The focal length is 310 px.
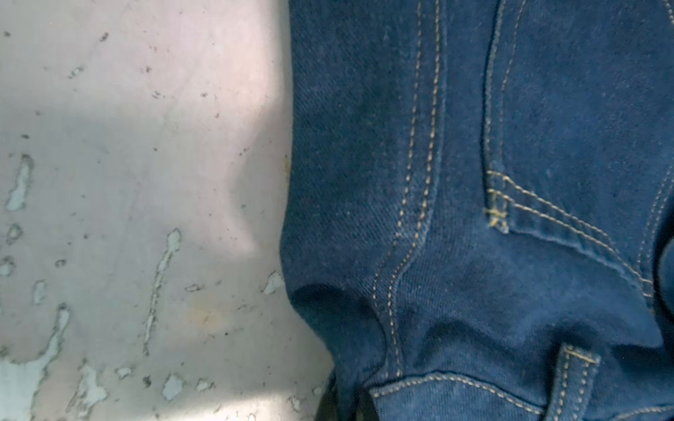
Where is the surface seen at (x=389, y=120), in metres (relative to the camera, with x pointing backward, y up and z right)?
(-0.091, 0.025, 0.016)

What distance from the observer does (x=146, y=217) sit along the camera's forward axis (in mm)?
104

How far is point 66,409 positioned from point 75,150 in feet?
0.255

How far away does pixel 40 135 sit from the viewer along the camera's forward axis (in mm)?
96

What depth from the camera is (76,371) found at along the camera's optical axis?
4.04 inches

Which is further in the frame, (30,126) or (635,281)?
(635,281)

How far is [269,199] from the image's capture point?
112 millimetres

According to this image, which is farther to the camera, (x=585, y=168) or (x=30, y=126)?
(x=585, y=168)

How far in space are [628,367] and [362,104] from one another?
148mm

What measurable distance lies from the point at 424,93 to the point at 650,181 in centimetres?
12.5

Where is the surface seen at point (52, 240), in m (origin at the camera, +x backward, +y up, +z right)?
(-0.099, -0.009, -0.088)

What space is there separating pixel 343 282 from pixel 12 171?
0.339 ft

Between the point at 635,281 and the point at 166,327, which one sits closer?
the point at 166,327

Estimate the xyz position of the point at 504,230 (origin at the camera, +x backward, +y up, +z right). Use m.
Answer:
(-0.100, -0.006, 0.056)

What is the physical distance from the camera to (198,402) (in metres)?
0.111

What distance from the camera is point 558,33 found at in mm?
111

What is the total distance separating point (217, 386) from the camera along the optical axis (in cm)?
11.2

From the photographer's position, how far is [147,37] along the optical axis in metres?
0.101

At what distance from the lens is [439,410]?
0.335 ft

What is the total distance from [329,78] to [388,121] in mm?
22

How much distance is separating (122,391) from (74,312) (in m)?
0.029
